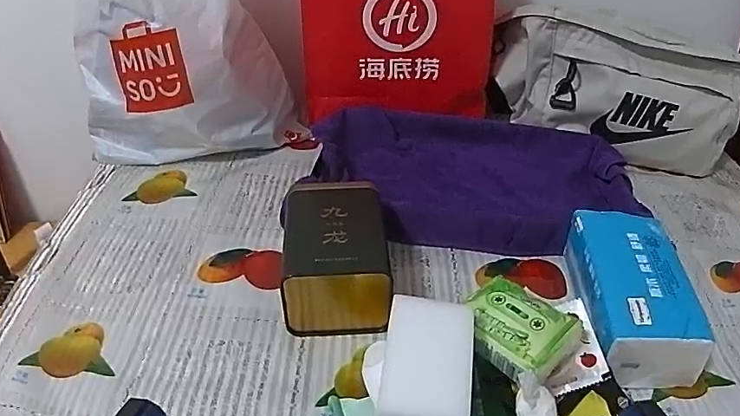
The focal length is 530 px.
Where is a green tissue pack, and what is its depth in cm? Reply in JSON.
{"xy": [522, 325], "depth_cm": 32.8}
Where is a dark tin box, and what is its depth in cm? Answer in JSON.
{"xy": [334, 256], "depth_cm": 38.3}
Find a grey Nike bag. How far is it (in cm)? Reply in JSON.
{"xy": [627, 92], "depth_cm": 59.2}
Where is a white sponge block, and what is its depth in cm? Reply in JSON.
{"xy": [427, 380], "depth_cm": 28.5}
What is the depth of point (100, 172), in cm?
58.7
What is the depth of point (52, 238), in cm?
48.4
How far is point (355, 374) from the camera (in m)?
0.379
